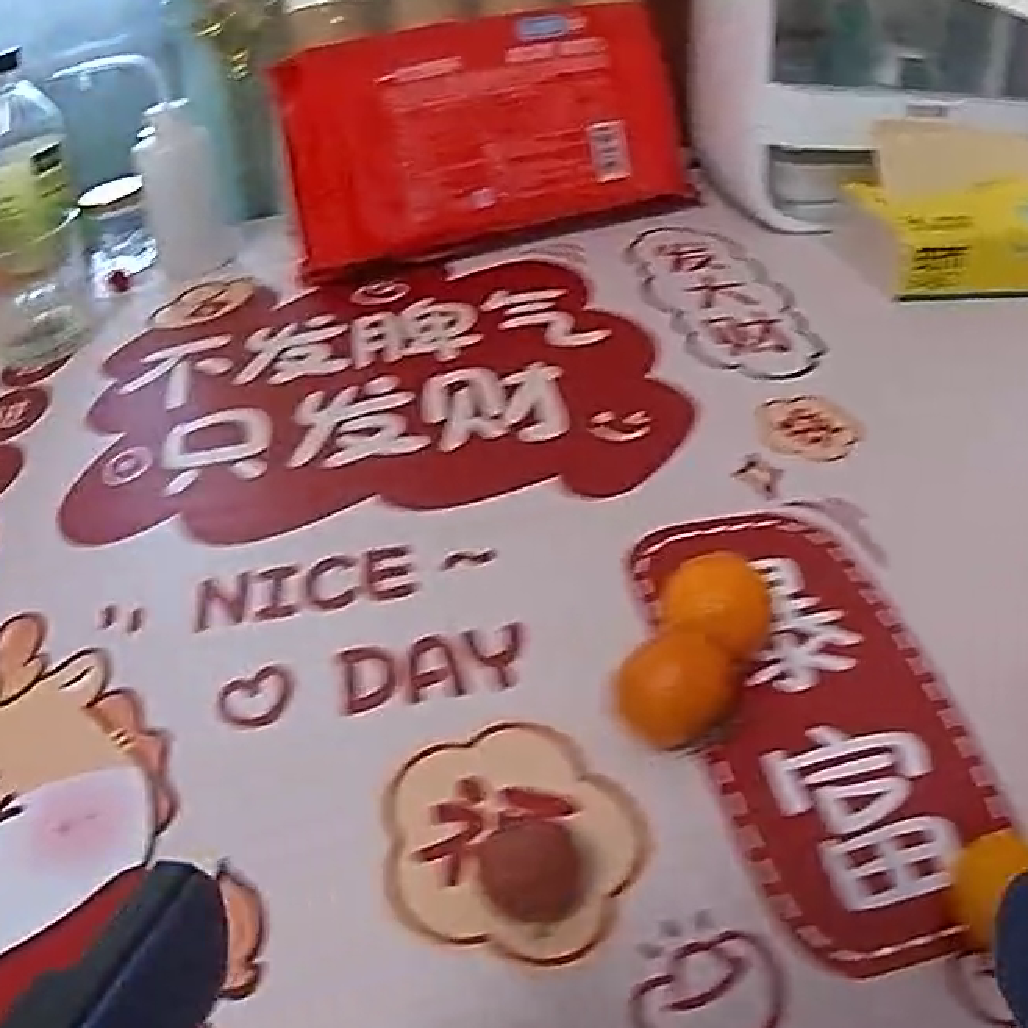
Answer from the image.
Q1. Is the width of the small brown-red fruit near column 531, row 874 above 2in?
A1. No.

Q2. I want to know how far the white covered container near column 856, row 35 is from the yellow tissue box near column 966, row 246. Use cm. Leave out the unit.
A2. 16.9

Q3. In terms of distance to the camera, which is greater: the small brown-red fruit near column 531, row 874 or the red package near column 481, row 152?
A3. red package

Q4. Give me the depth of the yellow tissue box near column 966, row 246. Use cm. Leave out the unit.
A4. 54.8

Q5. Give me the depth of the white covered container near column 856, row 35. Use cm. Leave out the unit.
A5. 55.1

